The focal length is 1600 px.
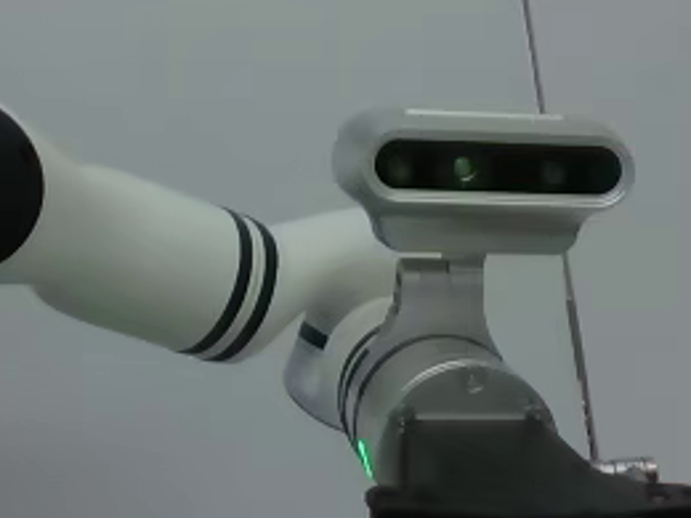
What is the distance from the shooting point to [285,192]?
87.8cm

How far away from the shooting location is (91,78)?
0.875 m

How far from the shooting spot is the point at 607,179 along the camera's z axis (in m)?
0.538

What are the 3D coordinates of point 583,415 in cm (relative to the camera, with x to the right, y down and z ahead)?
(13.0, 8.5, 88.7)

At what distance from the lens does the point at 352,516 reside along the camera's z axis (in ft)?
2.949

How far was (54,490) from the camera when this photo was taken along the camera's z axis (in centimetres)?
89.4

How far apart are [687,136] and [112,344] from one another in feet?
1.098

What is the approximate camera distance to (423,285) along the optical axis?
1.834 feet

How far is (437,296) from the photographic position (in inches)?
22.02

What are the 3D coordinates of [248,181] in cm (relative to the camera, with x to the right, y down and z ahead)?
(-5.3, -4.2, 87.9)

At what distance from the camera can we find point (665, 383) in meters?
0.884

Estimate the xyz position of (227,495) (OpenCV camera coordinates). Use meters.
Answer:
(-0.065, 0.129, 0.896)

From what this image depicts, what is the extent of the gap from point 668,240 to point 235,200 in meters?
0.238

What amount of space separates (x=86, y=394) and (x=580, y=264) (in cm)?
28.0

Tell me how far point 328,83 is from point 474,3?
0.092 metres

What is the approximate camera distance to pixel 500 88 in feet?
2.871
